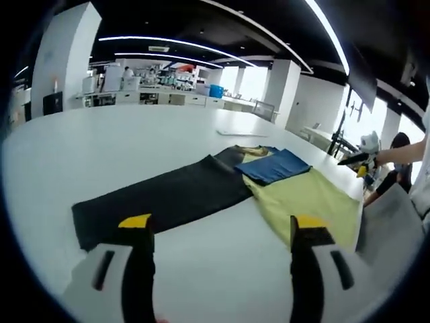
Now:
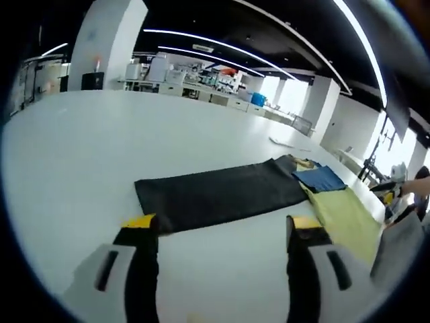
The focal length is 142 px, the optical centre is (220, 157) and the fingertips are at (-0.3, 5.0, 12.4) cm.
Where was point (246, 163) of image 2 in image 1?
[184, 164]
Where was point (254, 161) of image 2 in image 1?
[193, 161]
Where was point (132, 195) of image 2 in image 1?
[70, 221]
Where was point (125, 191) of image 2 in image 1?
[65, 217]
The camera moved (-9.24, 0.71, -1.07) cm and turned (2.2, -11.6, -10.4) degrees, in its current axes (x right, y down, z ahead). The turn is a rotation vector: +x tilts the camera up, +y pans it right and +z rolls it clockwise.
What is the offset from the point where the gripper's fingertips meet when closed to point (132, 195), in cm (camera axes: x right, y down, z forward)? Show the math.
Match in image 1: (70, 221)
Lens distortion: too large to triangulate
Depth ≈ 15.6 cm
Right of the camera ≈ -11.6 cm
Down from the camera ≈ 5.0 cm
From the fingertips = (right, down, depth) - fingertips = (-11.6, 5.0, 15.6) - (-0.3, 5.0, 12.4) = (-11.3, 0.0, 3.2) cm
Between the fingers? no
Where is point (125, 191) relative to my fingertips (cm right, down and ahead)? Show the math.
Match in image 1: (65, 217)
Lens distortion: too large to triangulate
Depth ≈ 15.6 cm
Right of the camera ≈ -12.9 cm
Down from the camera ≈ 4.6 cm
From the fingertips = (right, down, depth) - fingertips = (-12.9, 4.6, 15.6) - (-0.3, 5.0, 12.4) = (-12.6, -0.4, 3.2) cm
Between the fingers? no
